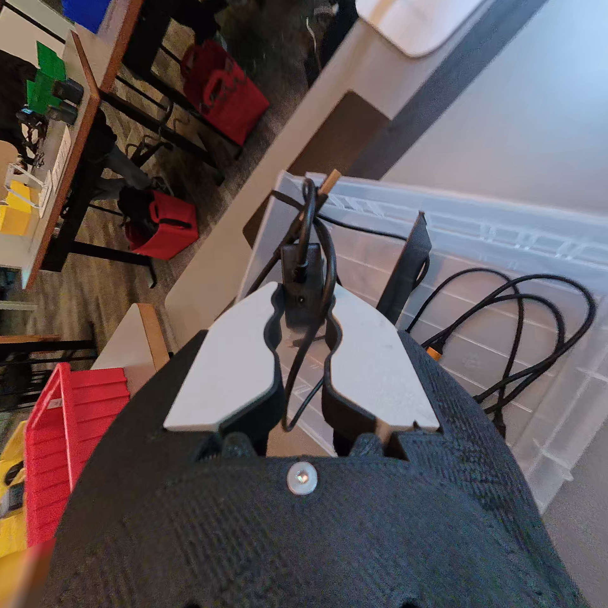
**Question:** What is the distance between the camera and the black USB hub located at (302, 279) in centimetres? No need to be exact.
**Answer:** approximately 12 cm

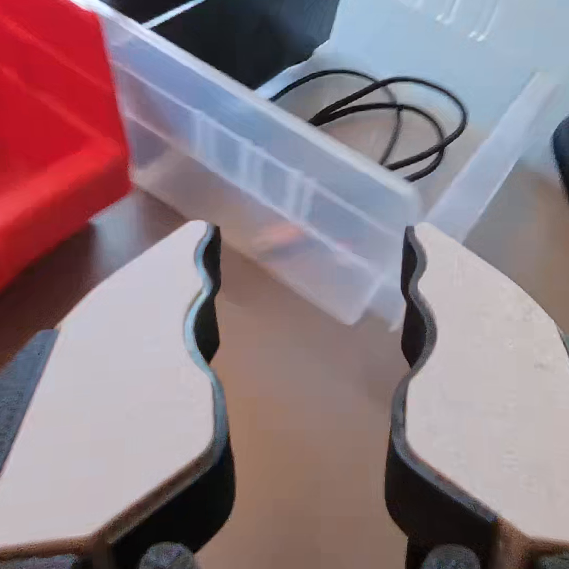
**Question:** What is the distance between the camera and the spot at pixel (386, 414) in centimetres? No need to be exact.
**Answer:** approximately 24 cm

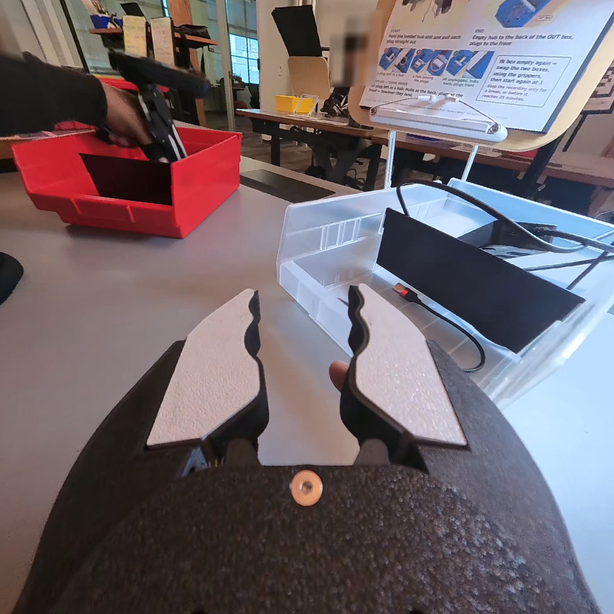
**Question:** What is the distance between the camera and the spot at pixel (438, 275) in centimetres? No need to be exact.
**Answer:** approximately 28 cm

